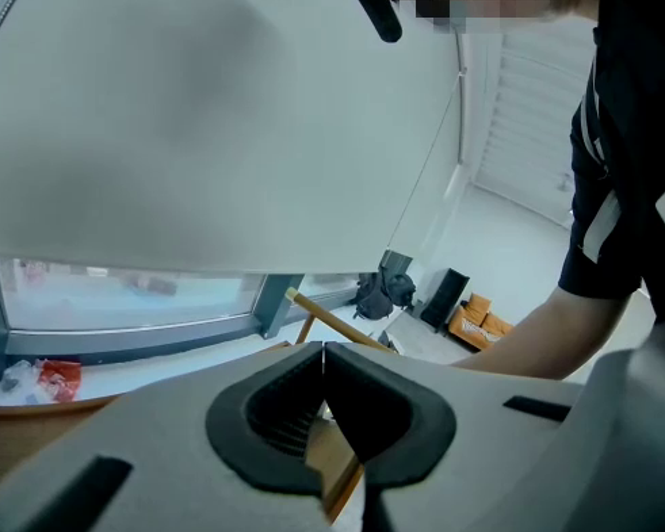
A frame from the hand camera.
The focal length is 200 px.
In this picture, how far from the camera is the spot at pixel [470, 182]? 3.50 m.
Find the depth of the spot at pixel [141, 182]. 0.23 m.
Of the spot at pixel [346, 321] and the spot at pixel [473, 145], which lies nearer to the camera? The spot at pixel [346, 321].
